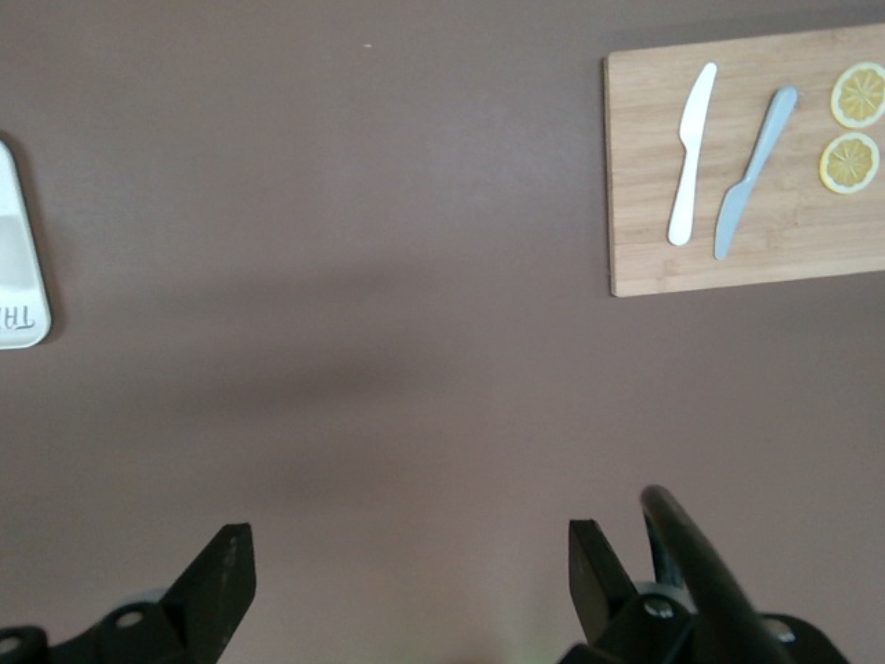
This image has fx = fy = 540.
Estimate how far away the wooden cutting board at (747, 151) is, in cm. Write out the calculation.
Actual size: about 23.6 cm
Edge pixels: (736, 40), (760, 281)
Apparent size = sqrt((760 - 736)^2 + (281 - 40)^2) = 242 px
Depth = focal length * actual size / apparent size = 540 * 23.6 / 242 = 52.7 cm
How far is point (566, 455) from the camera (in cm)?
61.1
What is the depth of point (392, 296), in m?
0.567
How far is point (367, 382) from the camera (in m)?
0.588
